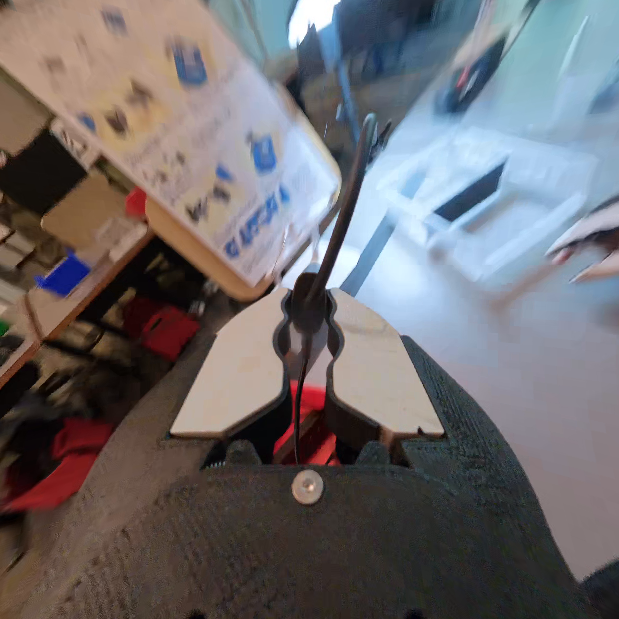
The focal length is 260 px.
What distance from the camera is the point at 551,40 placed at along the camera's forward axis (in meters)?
0.767

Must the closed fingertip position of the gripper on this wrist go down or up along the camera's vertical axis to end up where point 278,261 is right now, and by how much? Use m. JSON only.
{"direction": "up", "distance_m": 0.081}

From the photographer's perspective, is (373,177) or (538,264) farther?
(373,177)

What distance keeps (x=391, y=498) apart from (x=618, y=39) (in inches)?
46.87

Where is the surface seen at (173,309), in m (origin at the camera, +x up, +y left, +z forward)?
(0.003, 0.889, 1.694)

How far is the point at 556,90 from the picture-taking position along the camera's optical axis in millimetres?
654

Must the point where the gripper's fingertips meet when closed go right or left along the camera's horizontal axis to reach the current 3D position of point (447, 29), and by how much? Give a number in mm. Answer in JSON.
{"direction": "right", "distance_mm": 1455}

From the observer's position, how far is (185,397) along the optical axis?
71 mm

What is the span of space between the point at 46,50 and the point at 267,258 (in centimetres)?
38.0

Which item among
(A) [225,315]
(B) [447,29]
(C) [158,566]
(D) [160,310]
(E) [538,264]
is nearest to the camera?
(C) [158,566]

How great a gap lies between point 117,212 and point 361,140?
1.705 meters

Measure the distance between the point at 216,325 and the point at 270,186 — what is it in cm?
152.3

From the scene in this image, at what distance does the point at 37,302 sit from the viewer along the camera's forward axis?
1.463 metres

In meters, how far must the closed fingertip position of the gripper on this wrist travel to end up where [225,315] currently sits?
1.815

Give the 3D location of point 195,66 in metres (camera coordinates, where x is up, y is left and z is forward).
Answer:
(0.378, 0.177, 0.404)

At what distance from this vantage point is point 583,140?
1.799 feet

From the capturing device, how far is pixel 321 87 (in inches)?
133.72

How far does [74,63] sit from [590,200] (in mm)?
849

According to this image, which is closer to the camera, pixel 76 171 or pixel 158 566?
pixel 158 566

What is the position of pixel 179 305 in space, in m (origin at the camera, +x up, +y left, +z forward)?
(0.031, 1.013, 2.027)

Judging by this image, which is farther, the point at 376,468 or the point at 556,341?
the point at 556,341

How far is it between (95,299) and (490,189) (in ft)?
5.497

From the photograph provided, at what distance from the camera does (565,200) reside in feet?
1.571

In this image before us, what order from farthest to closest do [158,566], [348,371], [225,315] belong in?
[225,315], [348,371], [158,566]

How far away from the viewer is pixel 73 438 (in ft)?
4.768

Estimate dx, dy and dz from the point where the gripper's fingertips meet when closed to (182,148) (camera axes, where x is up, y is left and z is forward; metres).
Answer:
(0.242, 0.198, 0.261)

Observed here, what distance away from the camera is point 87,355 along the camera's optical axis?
1.594 meters
